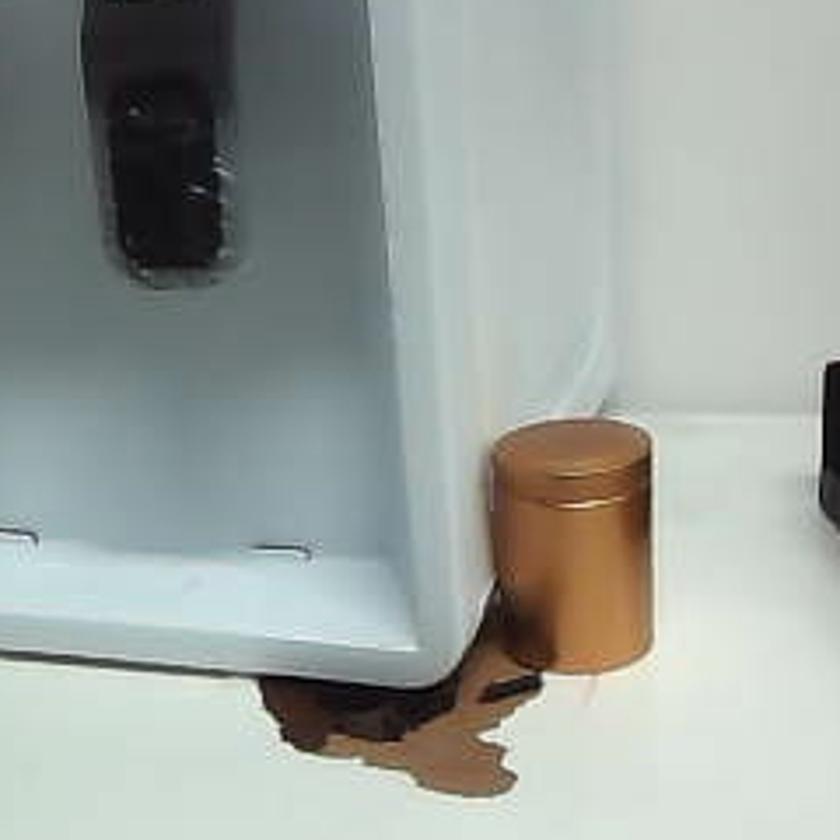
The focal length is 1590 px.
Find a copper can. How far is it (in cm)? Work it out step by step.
Position in the image: (568, 509)
Edge pixels: (570, 421), (570, 670)
Size in the image = 670 - 421 = 249 px
Real size ≈ 7.4 cm
Depth = focal length × real size / size in the image = 1590 × 7.4 / 249 = 47.3 cm
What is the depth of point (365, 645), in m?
0.461
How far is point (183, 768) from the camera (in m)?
0.449
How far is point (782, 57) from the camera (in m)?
0.609
